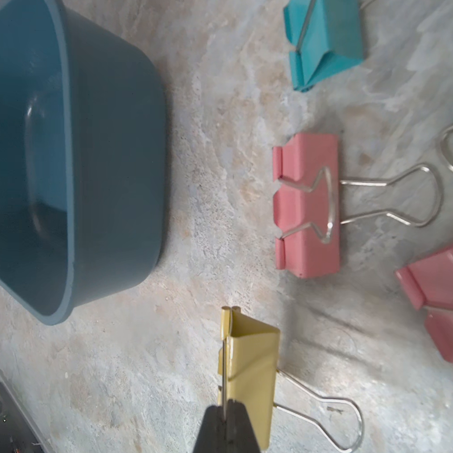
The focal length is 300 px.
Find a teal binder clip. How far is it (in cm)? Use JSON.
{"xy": [321, 13], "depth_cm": 10.1}
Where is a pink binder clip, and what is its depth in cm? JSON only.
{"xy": [305, 204], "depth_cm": 11.6}
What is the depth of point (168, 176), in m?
0.19
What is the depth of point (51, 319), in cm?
16.7
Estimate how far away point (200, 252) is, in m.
0.18
